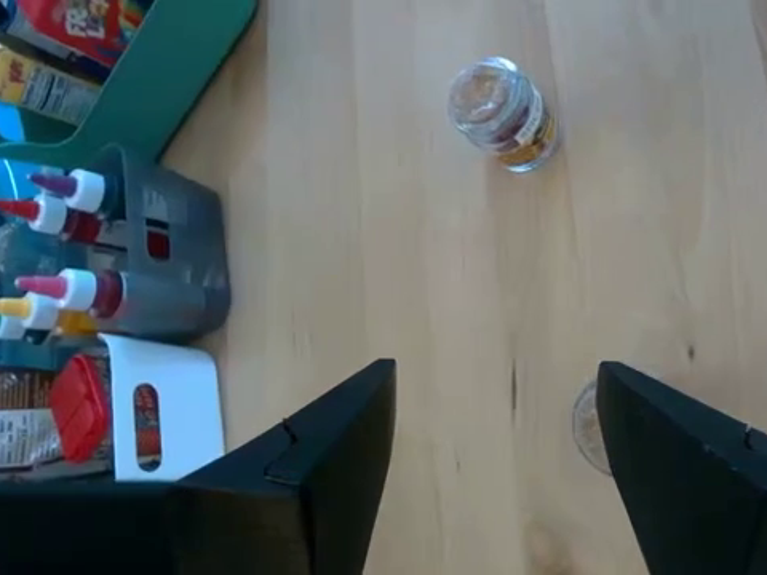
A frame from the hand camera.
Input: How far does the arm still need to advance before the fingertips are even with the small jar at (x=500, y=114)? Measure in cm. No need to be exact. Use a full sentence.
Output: For the fingertips to be even with the small jar at (x=500, y=114), the arm must advance 16cm.
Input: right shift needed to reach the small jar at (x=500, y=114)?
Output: yep
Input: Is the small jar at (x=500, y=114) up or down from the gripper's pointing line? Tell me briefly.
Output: You'd move up.
